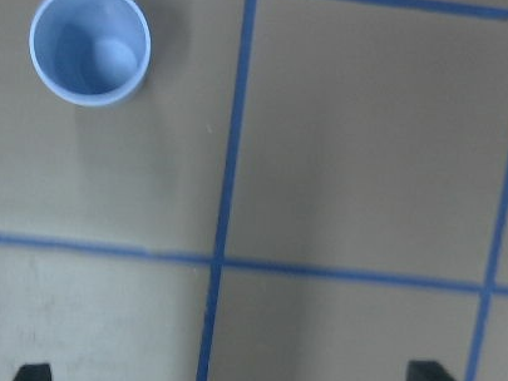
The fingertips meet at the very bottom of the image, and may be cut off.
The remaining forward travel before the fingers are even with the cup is 34.5 cm.
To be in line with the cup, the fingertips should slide 9.6 cm to the left.
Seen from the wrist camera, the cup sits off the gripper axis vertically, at 13.0 cm up.
